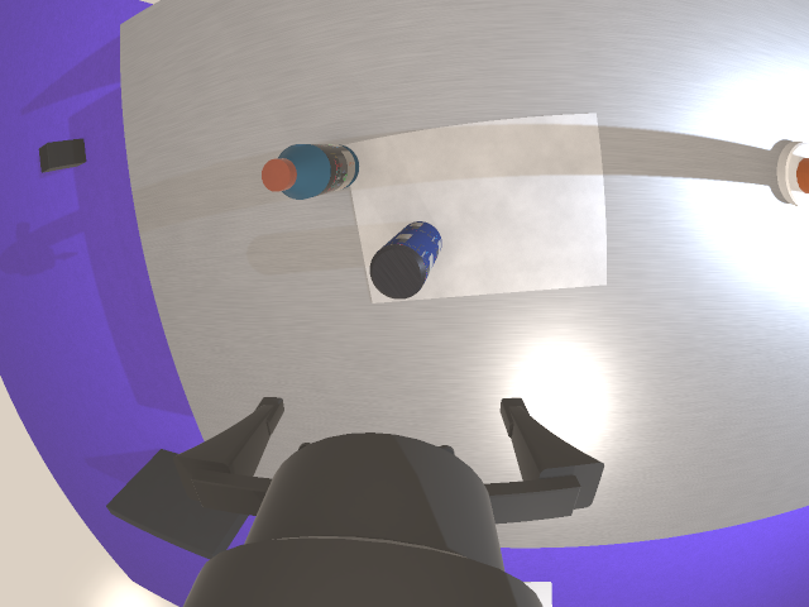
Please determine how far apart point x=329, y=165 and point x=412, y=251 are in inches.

4.9

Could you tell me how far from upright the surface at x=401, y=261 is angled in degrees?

90

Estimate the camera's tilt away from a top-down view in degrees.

24

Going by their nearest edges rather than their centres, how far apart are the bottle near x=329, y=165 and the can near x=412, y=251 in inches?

3.3

